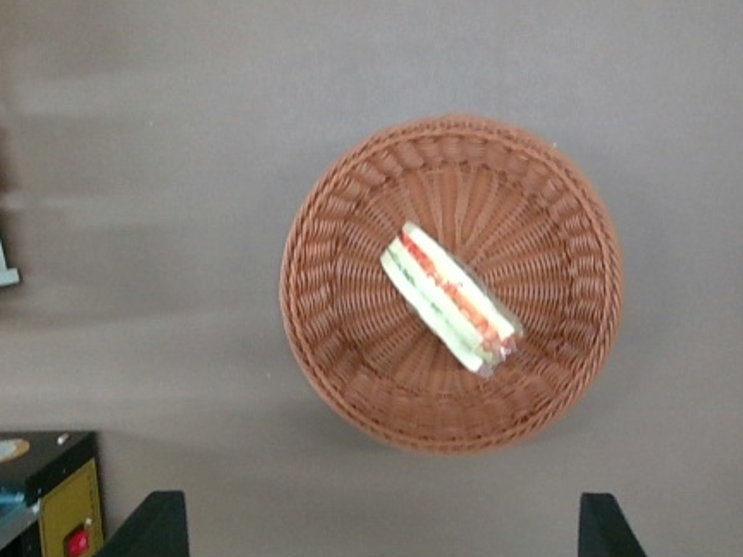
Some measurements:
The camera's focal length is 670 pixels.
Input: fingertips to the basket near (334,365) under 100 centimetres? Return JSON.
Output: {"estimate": true}
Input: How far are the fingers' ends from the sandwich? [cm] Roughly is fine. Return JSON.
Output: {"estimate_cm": 37}
